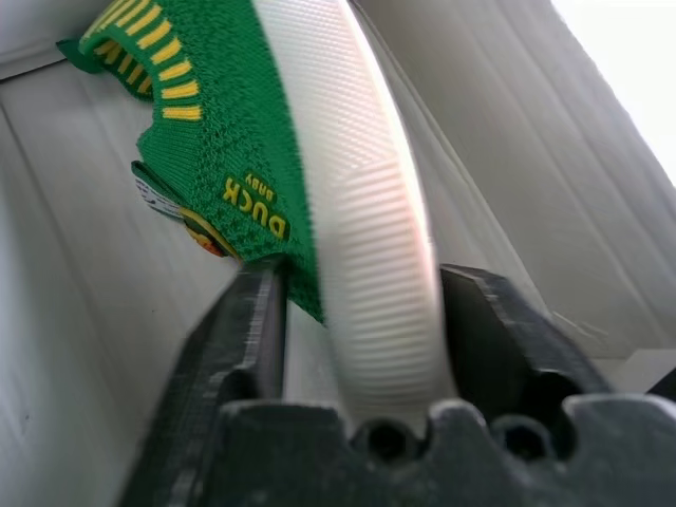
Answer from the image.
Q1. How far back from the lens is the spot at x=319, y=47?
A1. 8.0 centimetres.

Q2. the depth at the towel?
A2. This photo doesn't show any towel.

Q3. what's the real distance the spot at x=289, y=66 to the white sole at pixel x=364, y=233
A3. 3.8 centimetres.

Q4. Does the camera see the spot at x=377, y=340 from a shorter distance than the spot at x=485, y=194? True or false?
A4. True.

